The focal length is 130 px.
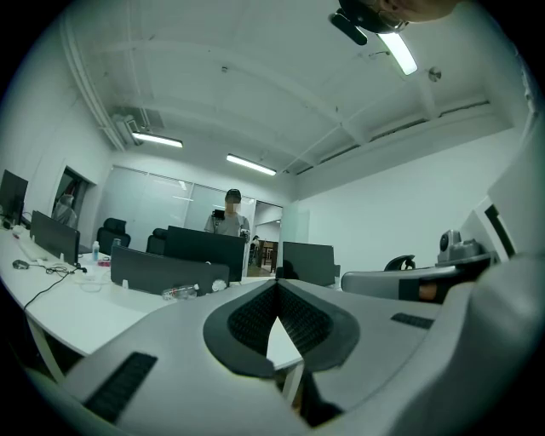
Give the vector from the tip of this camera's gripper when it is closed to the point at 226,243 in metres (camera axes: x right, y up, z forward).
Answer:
(-0.392, -0.165, 0.856)

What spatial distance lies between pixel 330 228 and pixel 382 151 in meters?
1.832

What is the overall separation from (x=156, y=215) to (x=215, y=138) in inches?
94.08

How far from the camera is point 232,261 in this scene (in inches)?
37.98

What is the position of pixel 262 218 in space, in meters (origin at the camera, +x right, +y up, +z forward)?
(-0.387, -0.065, 4.079)

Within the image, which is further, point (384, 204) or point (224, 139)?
point (224, 139)

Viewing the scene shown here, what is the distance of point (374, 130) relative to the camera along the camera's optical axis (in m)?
1.963

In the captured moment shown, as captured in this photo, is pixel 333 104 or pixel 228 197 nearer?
pixel 228 197

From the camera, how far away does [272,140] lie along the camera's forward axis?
108.25 inches

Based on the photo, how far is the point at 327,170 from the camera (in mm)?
3034

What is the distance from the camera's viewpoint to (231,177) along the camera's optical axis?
3.214 meters

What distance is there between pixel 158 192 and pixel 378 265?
4.479 metres

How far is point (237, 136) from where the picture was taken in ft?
9.358

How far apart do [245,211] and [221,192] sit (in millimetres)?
768

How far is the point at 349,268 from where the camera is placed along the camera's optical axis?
6.473ft

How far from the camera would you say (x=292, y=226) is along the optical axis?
3.184m

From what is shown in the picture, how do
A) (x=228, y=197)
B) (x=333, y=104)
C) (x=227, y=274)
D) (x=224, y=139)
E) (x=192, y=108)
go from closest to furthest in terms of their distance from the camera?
1. (x=227, y=274)
2. (x=228, y=197)
3. (x=333, y=104)
4. (x=192, y=108)
5. (x=224, y=139)

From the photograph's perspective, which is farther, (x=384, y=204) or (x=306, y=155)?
(x=306, y=155)

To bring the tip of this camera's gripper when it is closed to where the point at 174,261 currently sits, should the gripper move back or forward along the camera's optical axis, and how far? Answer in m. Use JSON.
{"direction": "forward", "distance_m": 0.541}

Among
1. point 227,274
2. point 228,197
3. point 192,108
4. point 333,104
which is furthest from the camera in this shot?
point 192,108

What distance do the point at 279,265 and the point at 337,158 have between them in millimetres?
3037

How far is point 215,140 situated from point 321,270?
376.8 cm

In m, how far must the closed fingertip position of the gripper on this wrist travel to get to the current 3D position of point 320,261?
1.041

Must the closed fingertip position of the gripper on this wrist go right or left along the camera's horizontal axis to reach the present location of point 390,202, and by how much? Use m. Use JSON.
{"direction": "right", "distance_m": 1.779}

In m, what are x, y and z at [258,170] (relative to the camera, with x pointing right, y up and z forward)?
(-0.480, 1.342, 3.633)

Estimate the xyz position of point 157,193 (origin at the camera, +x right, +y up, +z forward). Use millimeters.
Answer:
(-2681, 517, 2307)

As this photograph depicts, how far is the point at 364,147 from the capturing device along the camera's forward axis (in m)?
2.146
